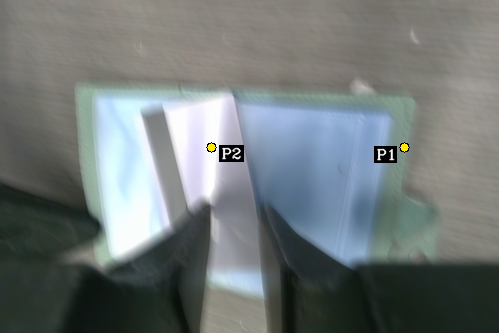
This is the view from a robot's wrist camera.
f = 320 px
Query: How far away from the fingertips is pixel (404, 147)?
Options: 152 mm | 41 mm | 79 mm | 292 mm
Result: 79 mm
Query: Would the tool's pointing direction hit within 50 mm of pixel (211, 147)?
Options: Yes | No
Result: Yes
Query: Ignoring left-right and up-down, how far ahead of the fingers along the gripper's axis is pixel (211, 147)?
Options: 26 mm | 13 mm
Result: 26 mm
